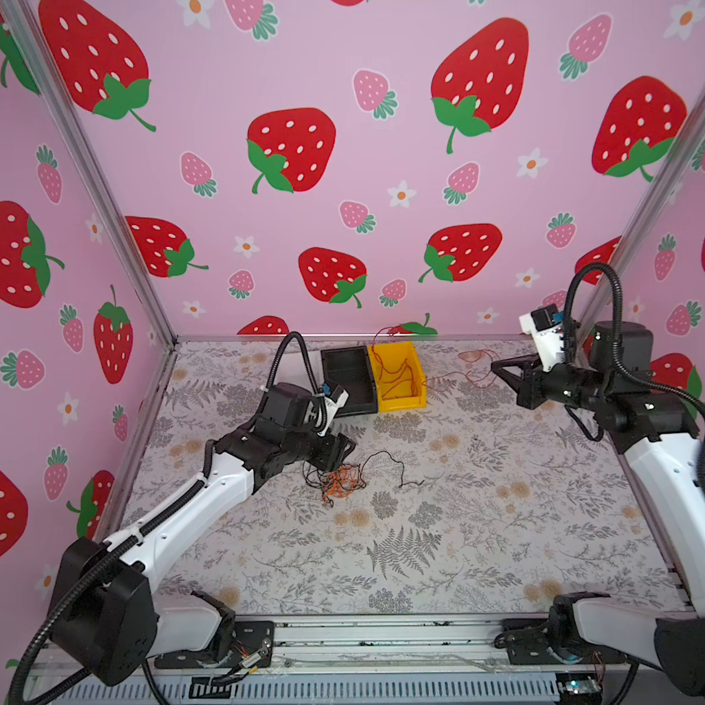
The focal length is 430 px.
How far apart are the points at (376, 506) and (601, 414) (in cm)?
51.9
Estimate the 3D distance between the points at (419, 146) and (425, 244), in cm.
23.1
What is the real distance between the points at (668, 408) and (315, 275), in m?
0.83
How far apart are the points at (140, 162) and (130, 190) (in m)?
0.08
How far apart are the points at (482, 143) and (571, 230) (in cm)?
32.7
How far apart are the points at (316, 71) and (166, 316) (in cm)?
72.9
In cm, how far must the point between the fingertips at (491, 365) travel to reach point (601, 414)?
21.2
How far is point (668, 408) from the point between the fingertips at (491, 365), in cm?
26.5
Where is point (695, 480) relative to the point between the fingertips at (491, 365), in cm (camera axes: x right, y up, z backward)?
12.6, -13.0, 27.2
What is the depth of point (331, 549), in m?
0.86
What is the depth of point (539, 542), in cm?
87.1
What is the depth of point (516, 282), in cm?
113.6
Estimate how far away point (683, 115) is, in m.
0.83
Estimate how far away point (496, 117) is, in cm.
83.2
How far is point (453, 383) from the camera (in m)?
1.14
